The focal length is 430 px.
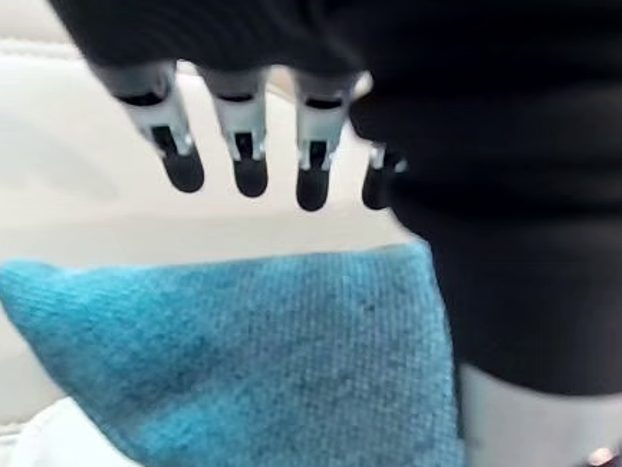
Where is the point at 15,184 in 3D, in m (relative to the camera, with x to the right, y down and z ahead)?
(-0.141, -0.023, 0.208)

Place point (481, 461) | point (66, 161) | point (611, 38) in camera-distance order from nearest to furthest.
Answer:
point (611, 38)
point (481, 461)
point (66, 161)

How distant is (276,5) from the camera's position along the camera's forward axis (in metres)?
0.068

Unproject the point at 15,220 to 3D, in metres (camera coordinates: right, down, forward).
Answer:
(-0.140, -0.006, 0.205)

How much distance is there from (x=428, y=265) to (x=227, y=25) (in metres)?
0.101

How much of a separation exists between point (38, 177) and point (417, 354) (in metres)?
0.197

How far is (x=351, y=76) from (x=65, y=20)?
5.9cm

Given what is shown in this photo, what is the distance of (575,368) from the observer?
0.055 meters

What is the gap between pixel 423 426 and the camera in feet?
0.443

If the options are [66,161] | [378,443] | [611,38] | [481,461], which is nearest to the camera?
[611,38]

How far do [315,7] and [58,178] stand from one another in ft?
0.665

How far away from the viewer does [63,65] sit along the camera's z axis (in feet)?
0.769

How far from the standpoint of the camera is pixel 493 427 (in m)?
0.064

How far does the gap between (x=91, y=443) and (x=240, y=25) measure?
0.676 feet

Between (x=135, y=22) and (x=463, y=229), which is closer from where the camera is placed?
(x=463, y=229)

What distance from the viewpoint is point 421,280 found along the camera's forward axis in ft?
0.471

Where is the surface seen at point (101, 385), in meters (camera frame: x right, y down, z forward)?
(-0.070, 0.051, 0.139)

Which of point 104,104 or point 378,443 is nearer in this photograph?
point 378,443

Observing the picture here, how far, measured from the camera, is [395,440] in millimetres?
135

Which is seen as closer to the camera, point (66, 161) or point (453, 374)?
point (453, 374)

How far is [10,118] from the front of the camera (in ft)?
0.699

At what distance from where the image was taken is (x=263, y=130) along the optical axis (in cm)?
15.0

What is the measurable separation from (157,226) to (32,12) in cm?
12.2
